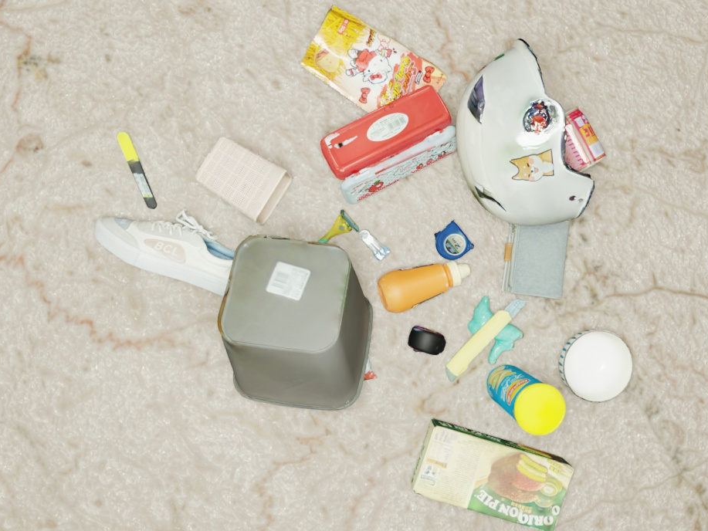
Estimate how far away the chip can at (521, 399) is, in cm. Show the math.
Edges: (497, 366), (558, 427)
True span parallel to the image plane ≈ 13.0 cm
Span in the image = √((558 - 497)² + (427 - 366)²) = 86 px
Focal length ≈ 710 px
Distance from the camera = focal length × true span / span in the image = 710 × 13.0 / 86 = 107.3 cm
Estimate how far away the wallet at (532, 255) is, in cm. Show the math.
Edges: (536, 225), (536, 296)
True span parallel to the image plane ≈ 11.6 cm
Span in the image = 296 - 225 = 71 px
Distance from the camera = focal length × true span / span in the image = 710 × 11.6 / 71 = 116.0 cm
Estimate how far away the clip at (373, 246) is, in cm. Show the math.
Edges: (359, 230), (385, 257)
True span parallel to the image plane ≈ 6.0 cm
Span in the image = √((385 - 359)² + (257 - 230)²) = 37 px
Distance from the camera = focal length × true span / span in the image = 710 × 6.0 / 37 = 115.1 cm
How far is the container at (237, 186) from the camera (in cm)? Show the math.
Edges: (206, 155), (278, 202)
True span parallel to the image plane ≈ 13.0 cm
Span in the image = √((278 - 206)² + (202 - 155)²) = 86 px
Distance from the camera = focal length × true span / span in the image = 710 × 13.0 / 86 = 107.3 cm
